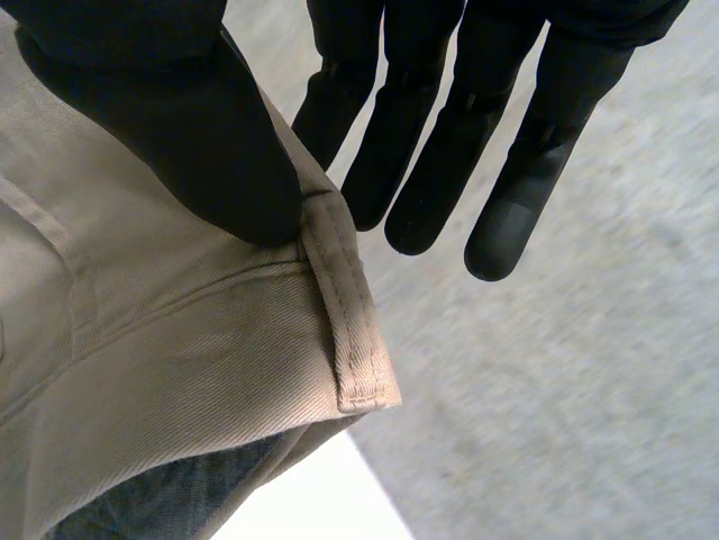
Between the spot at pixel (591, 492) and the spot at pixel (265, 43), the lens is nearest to the spot at pixel (591, 492).
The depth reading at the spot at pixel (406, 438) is 28.1 inches.
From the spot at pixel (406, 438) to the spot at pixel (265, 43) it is 29.9 inches.
